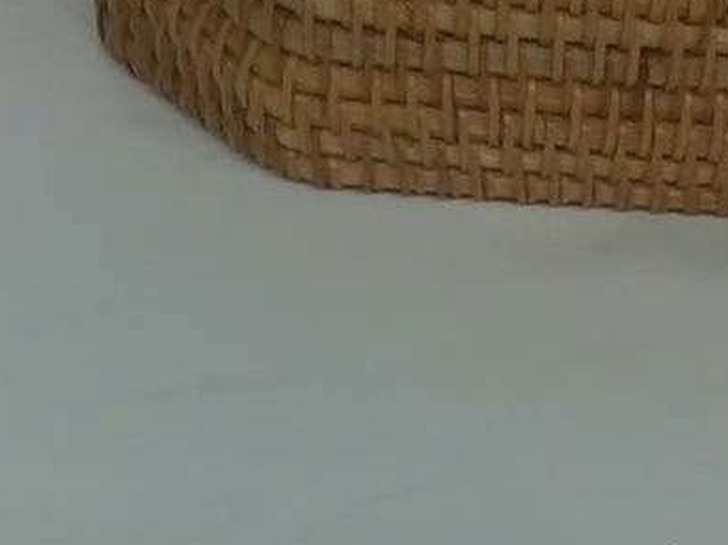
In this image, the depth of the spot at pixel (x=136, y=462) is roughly 277 millimeters.
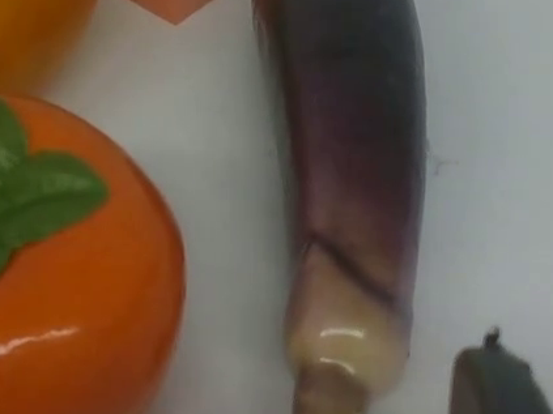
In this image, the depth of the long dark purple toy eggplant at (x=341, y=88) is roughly 283 millimeters.
